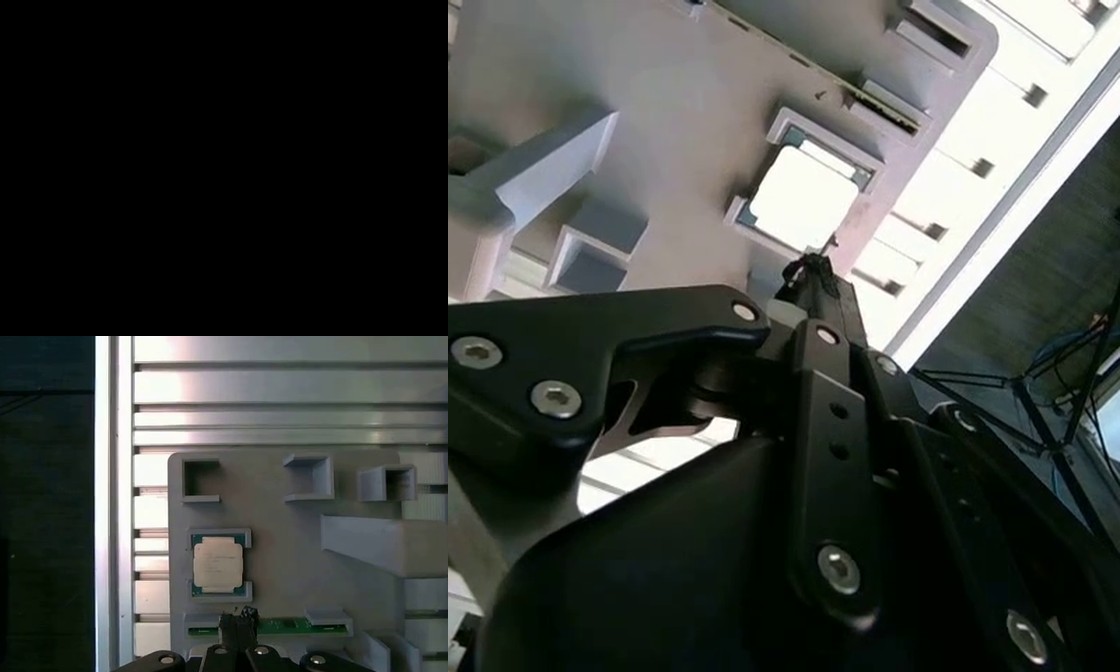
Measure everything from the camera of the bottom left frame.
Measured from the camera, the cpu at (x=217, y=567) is 0.285 meters away.
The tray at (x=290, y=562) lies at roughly 0.303 meters from the camera.
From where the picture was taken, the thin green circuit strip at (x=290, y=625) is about 0.287 meters away.
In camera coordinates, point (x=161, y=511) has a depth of 0.307 meters.
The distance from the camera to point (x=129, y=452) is 0.306 meters.
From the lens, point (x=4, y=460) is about 1.138 meters away.
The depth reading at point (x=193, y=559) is 0.291 meters.
